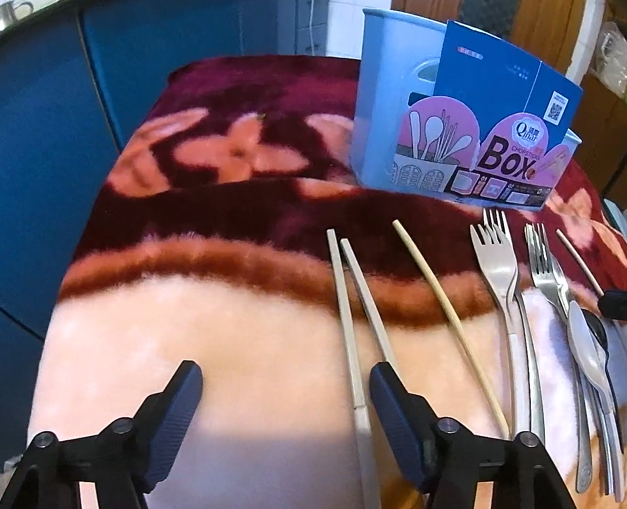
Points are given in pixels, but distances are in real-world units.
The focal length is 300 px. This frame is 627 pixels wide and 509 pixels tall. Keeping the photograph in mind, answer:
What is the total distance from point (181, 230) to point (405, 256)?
4.88 inches

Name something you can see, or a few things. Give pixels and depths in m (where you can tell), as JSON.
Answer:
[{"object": "held chopstick", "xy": [580, 262]}, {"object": "fleecy blanket", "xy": [223, 334], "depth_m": 0.122}]

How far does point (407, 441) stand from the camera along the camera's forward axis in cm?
7.0

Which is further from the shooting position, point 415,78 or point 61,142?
point 61,142

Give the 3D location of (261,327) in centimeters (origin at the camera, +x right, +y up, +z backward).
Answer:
(-2.3, -3.2, -12.6)

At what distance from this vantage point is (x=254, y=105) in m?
0.254

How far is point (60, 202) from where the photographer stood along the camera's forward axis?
37.4 cm

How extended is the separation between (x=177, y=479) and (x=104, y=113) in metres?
0.576

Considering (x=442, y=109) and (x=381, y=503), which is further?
(x=442, y=109)

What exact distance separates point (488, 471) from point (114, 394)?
14.6 centimetres

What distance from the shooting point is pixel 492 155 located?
16.1cm

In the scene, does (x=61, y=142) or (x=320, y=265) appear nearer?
(x=320, y=265)

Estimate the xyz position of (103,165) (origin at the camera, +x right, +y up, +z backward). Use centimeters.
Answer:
(-39.4, 18.5, -44.6)

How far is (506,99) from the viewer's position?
0.431 ft

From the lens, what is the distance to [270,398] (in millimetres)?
108

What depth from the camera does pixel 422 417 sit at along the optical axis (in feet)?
0.245

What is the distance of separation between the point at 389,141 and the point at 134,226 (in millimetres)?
164

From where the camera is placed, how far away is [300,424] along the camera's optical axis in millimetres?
103
